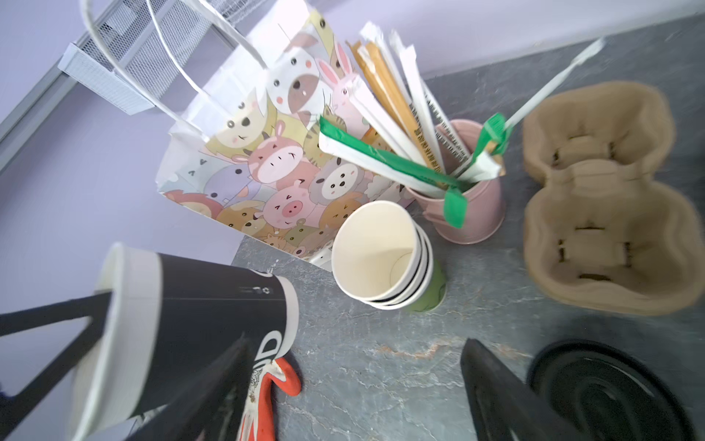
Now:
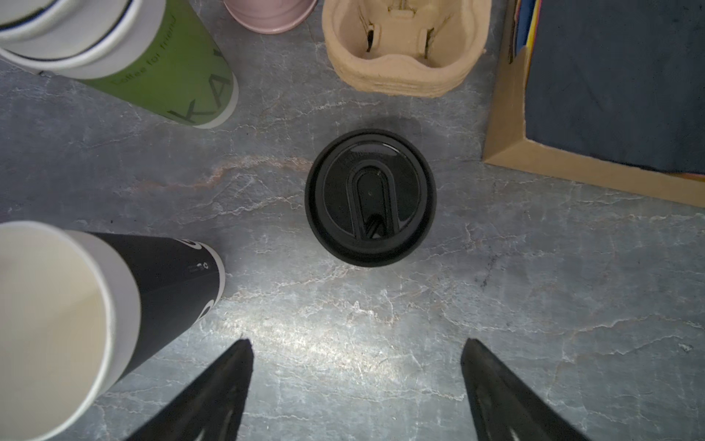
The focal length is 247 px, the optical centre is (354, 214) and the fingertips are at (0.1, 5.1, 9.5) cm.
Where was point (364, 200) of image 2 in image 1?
[596, 420]
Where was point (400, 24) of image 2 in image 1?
[591, 239]
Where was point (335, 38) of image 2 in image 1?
[539, 270]
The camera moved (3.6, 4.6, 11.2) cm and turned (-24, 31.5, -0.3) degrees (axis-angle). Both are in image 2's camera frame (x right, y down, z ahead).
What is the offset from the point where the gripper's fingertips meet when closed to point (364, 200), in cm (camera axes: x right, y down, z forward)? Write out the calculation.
In image 1: (596, 420)
Lens distortion: small, but non-square pixels can throw off triangulation
Depth by eye ≈ 15.9 cm
Right of the camera = (x - centre x) * depth / focal length = (364 - 354) * 15.9 / 247 = 0.6 cm
Down from the camera = (y - centre y) * depth / focal length = (200 - 214) * 15.9 / 247 = -0.9 cm
Offset = (right, down, depth) - fingertips = (0.6, -0.9, 15.9) - (0.1, 5.1, 9.5) = (0.5, -6.0, 6.4) cm
Is that point where the fingertips would close? no
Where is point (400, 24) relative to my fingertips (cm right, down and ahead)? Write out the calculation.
In image 1: (591, 239)
Lens distortion: small, but non-square pixels can throw off triangulation
Depth by eye ≈ 19.7 cm
Right of the camera ≈ 3.7 cm
Down from the camera ≈ -14.1 cm
Offset = (right, down, depth) - fingertips = (3.7, -14.1, 19.7) - (0.1, 5.1, 9.5) = (3.6, -19.2, 10.2) cm
Is that point where the fingertips would close? no
